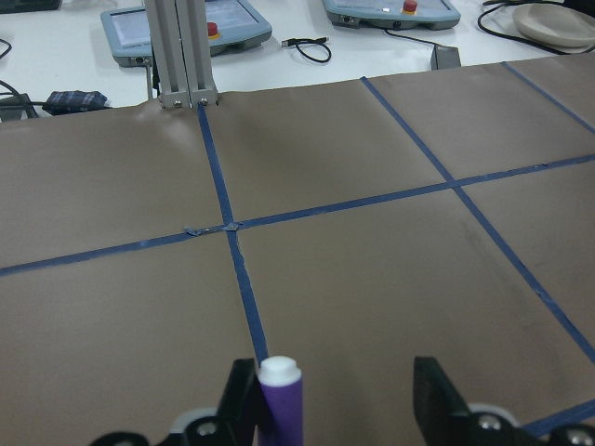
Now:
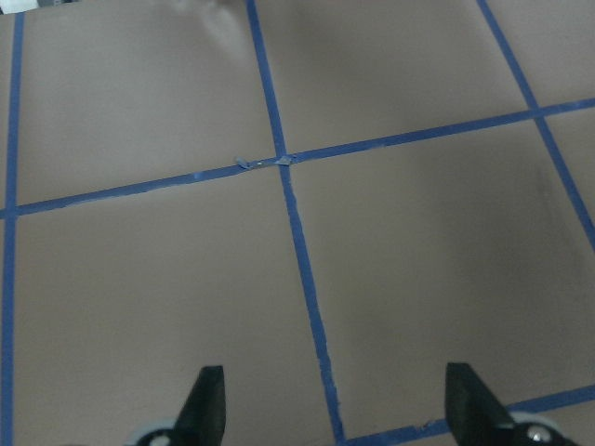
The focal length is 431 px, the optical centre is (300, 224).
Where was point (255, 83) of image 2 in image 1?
[204, 170]
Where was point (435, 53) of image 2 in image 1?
[361, 146]
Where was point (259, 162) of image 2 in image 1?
[207, 228]
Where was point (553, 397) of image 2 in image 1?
[529, 427]
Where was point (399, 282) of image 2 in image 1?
[351, 326]
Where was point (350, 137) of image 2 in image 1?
[293, 206]
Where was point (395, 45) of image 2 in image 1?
[327, 141]
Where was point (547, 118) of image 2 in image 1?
[463, 187]
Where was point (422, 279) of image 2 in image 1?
[374, 321]
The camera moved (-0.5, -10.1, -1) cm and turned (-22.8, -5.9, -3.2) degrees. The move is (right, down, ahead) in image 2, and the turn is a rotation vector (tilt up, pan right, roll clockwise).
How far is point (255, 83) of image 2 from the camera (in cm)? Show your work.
Match in image 1: (204, 170)
Lens distortion: small
Corrected for the turn = (204, 170) rotated by (22.8, 5.9, 3.2) degrees = (249, -26)
Parallax in y = -26 - 83 = -109 px
Pixels from centre = -26 - 224 = -250 px
Depth = (focal length * move down - pixels from centre * move ahead) / parallax = (431 * (-10.1) - (-250) * (-1)) / (-109) = (-4353.1 - 250) / (-109) = -4603.1 / (-109) = 42.2 cm
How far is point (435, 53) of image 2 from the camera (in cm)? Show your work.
Match in image 1: (361, 146)
Lens distortion: small
Corrected for the turn = (361, 146) rotated by (22.8, 5.9, 3.2) degrees = (433, -55)
Parallax in y = -55 - 53 = -108 px
Pixels from centre = -55 - 224 = -279 px
Depth = (focal length * move down - pixels from centre * move ahead) / parallax = (431 * (-10.1) - (-279) * (-1)) / (-108) = (-4353.1 - 279) / (-108) = -4632.1 / (-108) = 42.9 cm
